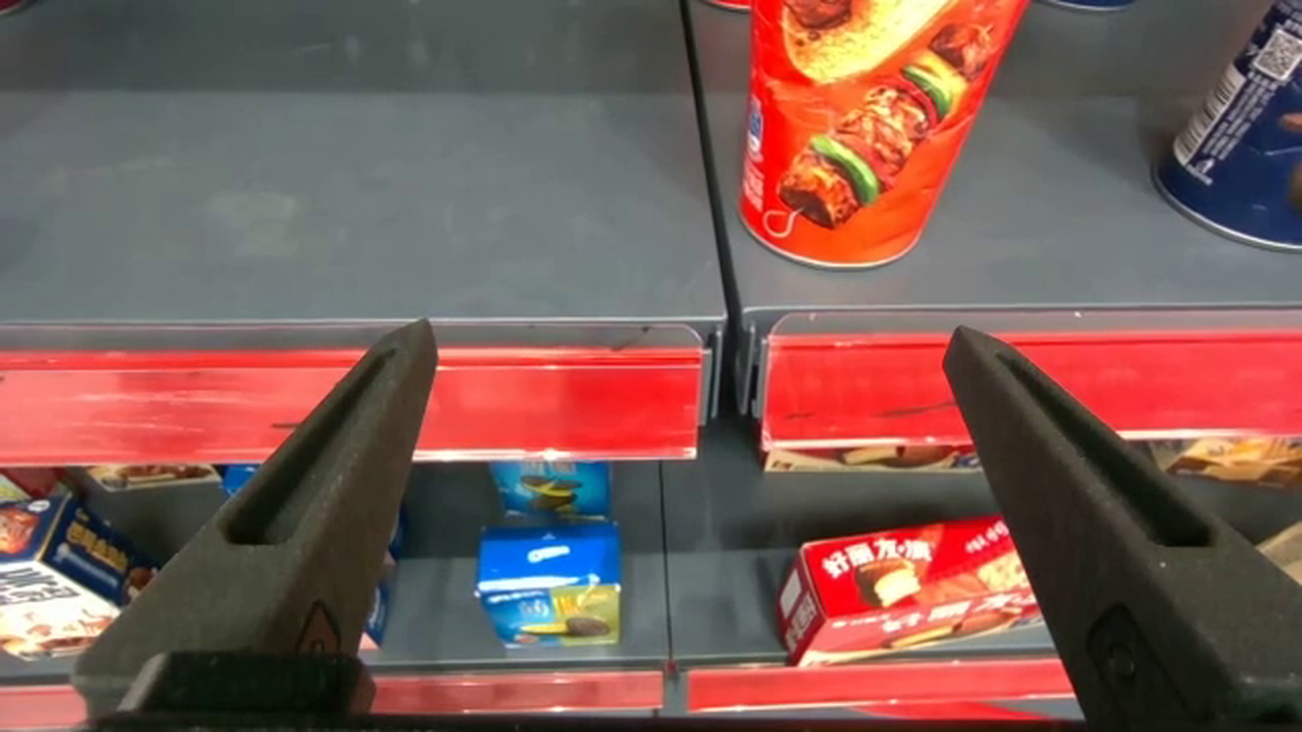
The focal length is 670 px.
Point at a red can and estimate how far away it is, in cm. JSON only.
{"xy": [869, 70], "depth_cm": 17.7}
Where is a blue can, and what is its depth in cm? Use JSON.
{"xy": [1227, 173], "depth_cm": 22.6}
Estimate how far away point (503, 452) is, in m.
0.223
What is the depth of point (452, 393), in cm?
21.0
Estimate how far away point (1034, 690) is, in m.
0.520
